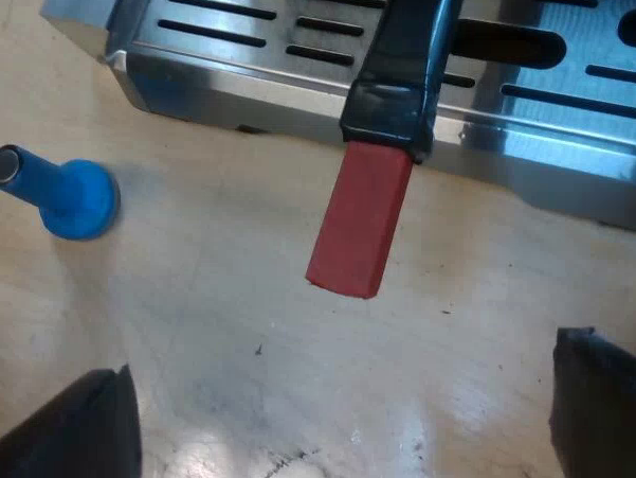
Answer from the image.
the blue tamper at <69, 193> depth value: 38cm.
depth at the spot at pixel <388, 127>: 19cm.
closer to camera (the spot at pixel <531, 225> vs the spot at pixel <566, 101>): The spot at pixel <566, 101>.
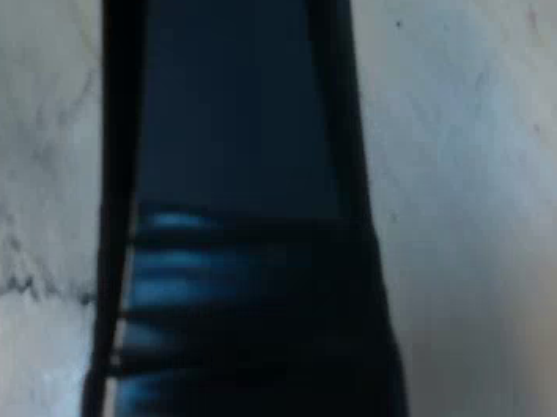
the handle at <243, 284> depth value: 8cm.
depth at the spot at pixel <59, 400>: 17cm.
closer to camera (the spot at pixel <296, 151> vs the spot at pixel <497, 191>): The spot at pixel <296, 151>.
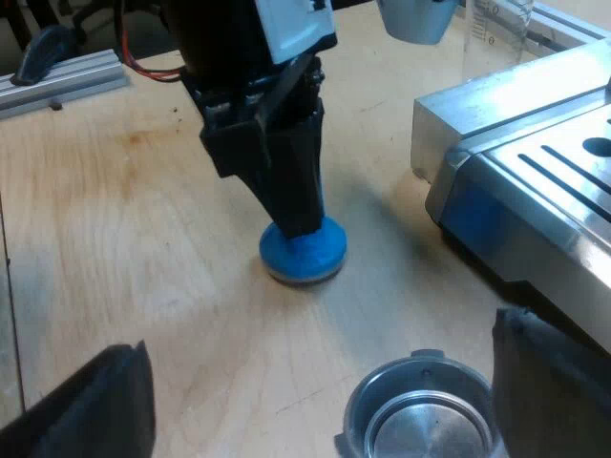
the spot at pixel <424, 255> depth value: 34cm.
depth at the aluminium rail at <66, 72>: 51cm.
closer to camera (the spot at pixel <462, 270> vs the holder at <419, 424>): The holder at <419, 424>.
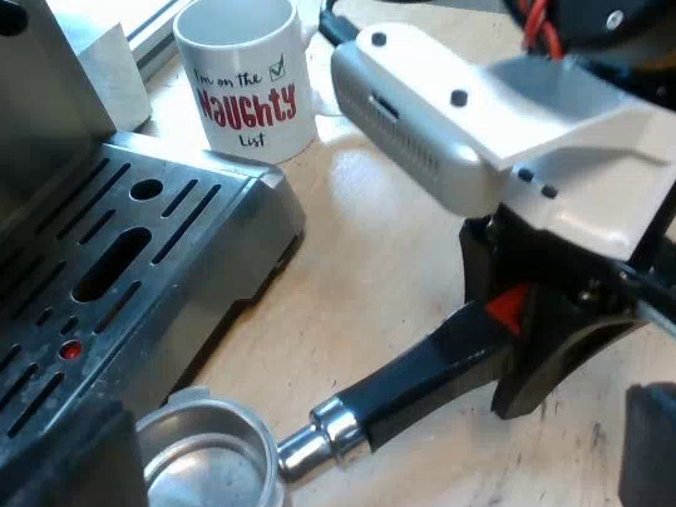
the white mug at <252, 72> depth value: 49cm.
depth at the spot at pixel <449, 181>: 23cm.
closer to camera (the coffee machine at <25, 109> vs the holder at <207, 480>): The holder.
